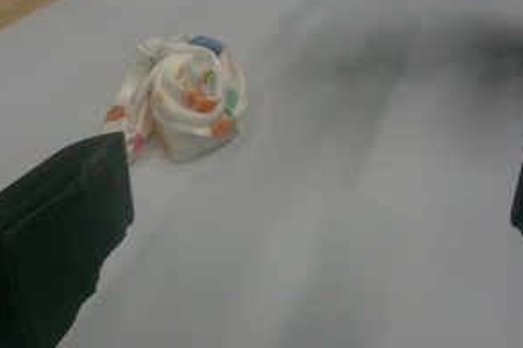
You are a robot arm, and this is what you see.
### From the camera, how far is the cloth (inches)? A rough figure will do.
10

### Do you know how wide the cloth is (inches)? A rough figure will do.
4

